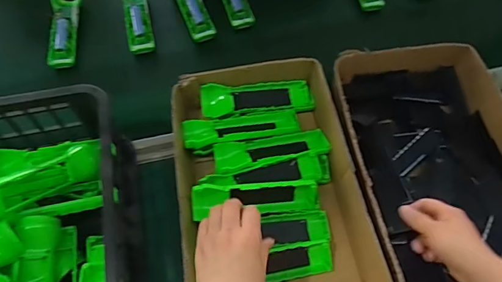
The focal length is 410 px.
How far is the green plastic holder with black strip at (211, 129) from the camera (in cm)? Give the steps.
Edge pixels: (182, 136), (298, 123)
Actual size ≈ 17.1 cm
Size in pixels = √((298 − 182)² + (136 − 123)²) = 117 px
Depth = focal length × actual size / size in pixels = 410 × 17.1 / 117 = 59.9 cm
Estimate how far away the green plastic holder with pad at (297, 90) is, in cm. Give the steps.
Edge pixels: (200, 101), (313, 97)
Actual size ≈ 17.5 cm
Size in pixels = √((313 − 200)² + (101 − 97)²) = 113 px
Depth = focal length × actual size / size in pixels = 410 × 17.5 / 113 = 63.5 cm
